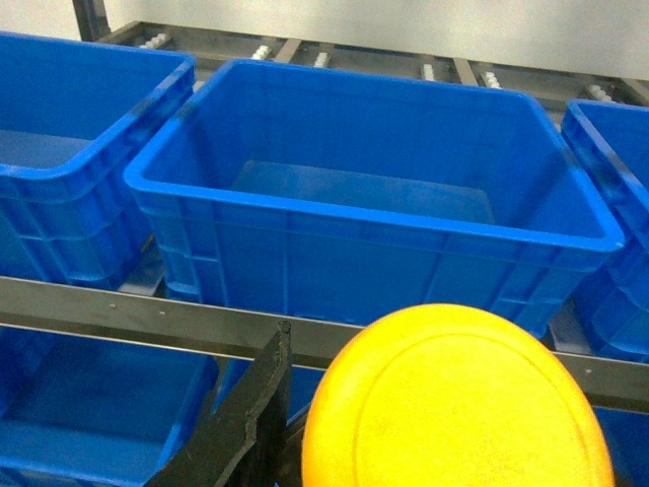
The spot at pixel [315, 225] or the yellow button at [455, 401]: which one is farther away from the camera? Looks like the spot at pixel [315, 225].
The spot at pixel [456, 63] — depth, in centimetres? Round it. The spot at pixel [456, 63] sits about 107 centimetres away.
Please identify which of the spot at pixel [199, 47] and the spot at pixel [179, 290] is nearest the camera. Should be the spot at pixel [179, 290].
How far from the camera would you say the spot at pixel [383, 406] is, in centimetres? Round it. Maybe 6 centimetres.
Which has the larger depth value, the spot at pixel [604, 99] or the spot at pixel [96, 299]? Farther: the spot at pixel [604, 99]
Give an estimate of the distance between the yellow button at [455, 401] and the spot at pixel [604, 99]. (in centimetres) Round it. Estimated: 125 centimetres.
